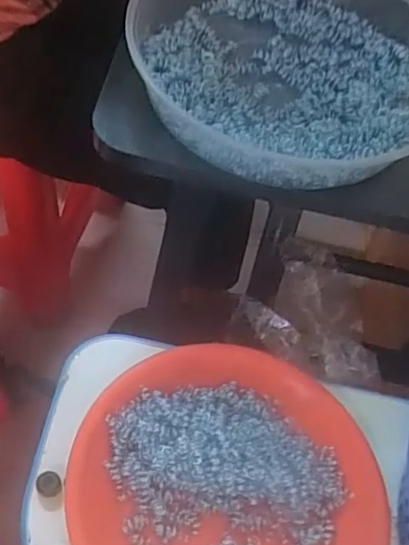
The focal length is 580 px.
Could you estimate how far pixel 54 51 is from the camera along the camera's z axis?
2.134 ft

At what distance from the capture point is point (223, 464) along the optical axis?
13.80 inches

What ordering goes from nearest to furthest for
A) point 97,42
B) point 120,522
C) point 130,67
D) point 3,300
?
point 120,522, point 130,67, point 97,42, point 3,300

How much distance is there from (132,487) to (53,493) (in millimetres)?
51

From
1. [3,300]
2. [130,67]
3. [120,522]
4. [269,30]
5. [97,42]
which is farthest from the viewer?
[3,300]

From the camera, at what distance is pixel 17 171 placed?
3.206 ft

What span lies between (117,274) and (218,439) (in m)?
0.963

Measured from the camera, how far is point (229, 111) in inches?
16.40

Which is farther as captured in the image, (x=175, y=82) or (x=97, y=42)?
(x=97, y=42)

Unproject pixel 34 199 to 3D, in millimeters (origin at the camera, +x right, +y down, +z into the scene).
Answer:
(-309, -130, 1021)

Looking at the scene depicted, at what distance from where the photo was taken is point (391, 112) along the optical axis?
0.435m

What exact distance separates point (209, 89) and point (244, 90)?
1.22 inches

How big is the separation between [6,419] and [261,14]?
73.7 cm

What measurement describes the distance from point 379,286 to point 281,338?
17.3 cm

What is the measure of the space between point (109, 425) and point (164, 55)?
260mm

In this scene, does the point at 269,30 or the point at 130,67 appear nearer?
the point at 130,67

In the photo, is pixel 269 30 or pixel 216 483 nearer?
pixel 216 483

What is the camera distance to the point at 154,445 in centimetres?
35.3

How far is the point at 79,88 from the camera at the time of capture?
651 mm

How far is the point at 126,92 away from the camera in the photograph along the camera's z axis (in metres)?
0.400

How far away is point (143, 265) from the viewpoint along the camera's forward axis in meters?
1.277

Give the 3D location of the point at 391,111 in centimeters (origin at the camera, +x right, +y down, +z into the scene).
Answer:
(12.9, -11.2, 43.6)

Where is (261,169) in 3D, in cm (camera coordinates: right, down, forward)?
(3.4, -6.5, 38.1)
